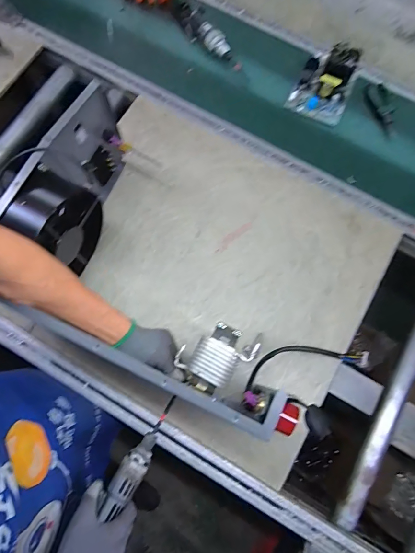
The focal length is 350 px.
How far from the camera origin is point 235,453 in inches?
26.44

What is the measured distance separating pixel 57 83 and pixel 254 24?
1.719 ft

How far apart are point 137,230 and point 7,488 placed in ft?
1.727

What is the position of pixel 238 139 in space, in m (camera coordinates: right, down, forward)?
(0.075, -0.327, 0.845)

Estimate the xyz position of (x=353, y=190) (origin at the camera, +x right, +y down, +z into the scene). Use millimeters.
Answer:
(334, -196, 807)

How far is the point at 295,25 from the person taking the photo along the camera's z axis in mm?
913

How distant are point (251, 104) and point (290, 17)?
0.854ft

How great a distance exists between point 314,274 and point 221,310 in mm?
216

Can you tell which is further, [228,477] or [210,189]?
[210,189]

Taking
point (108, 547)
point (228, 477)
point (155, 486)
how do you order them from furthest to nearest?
point (155, 486) → point (228, 477) → point (108, 547)

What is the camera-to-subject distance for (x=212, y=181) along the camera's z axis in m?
0.814

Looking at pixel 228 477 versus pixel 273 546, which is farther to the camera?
pixel 273 546

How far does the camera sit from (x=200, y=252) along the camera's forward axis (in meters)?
0.774

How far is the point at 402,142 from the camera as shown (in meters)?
0.831

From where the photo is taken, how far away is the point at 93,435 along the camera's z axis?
671 millimetres

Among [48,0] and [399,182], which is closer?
[399,182]

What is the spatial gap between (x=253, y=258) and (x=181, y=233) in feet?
0.549

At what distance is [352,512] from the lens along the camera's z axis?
2.162 feet

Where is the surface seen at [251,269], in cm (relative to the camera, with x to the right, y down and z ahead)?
(9.5, -1.5, 76.1)

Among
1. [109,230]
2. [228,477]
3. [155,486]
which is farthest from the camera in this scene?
[155,486]

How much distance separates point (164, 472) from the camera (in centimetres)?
130.3

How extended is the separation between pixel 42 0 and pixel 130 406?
109.6 centimetres

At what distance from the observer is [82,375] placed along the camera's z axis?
705mm
